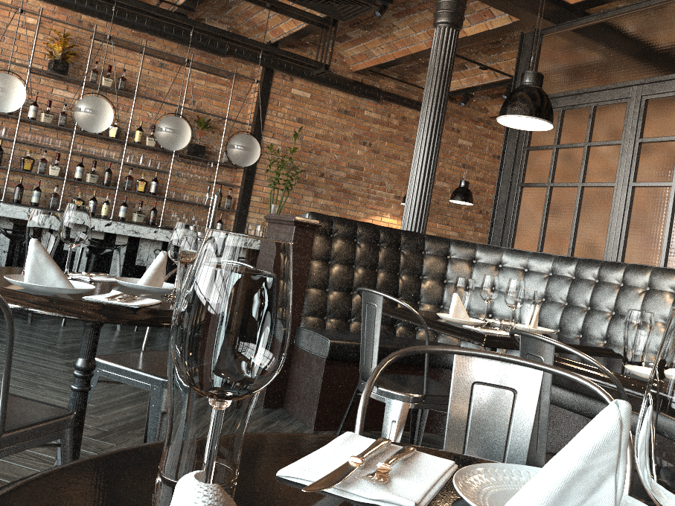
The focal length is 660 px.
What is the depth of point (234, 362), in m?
0.487
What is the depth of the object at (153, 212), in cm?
815.4
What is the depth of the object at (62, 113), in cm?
758.4
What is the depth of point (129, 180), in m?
7.944
